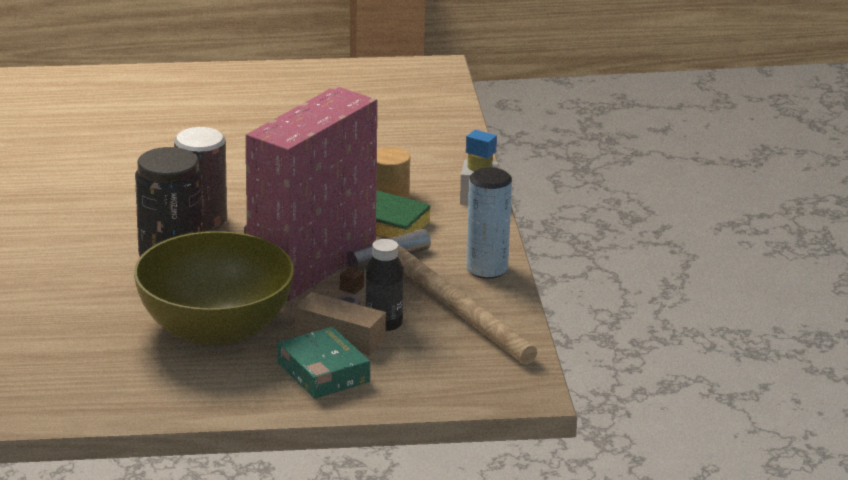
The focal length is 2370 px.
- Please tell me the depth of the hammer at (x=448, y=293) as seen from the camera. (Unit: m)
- Maybe 2.89 meters.
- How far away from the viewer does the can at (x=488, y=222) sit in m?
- Roughly 2.93 meters.
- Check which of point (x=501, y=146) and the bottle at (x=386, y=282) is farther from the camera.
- Farther: point (x=501, y=146)
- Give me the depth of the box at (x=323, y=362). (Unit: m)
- Approximately 2.73 meters.
